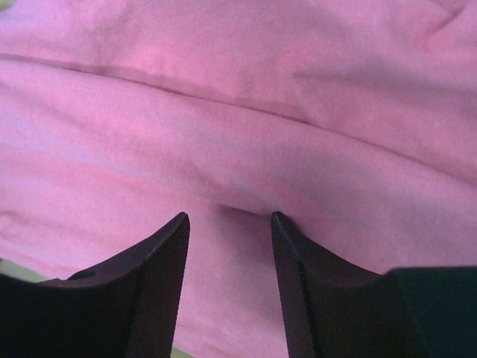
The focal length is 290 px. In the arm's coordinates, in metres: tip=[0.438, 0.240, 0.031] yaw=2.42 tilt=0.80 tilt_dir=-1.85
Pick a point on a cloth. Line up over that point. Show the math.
Cloth: at (325, 112)
Going straight down, the gripper lands at: (238, 213)
Offset right in the picture ≈ 0.044 m
Offset up in the picture ≈ 0.052 m
Picture right, in the arm's axes = (cos(yaw), sin(yaw)) = (cos(2.42), sin(2.42)) = (-0.751, 0.661)
Picture up, in the arm's axes = (-sin(yaw), cos(yaw)) = (-0.661, -0.751)
Move = offset right × picture right + offset up × picture up = 0.044 × (-0.751, 0.661) + 0.052 × (-0.661, -0.751) = (-0.067, -0.010) m
Goal = tip + move = (0.438, 0.240) + (-0.067, -0.010) = (0.371, 0.230) m
Distance to move = √((-0.067)² + (-0.010)²) = 0.068 m
Lined up before moving (within 0.02 m)? 0.068 ≥ 0.02, so no
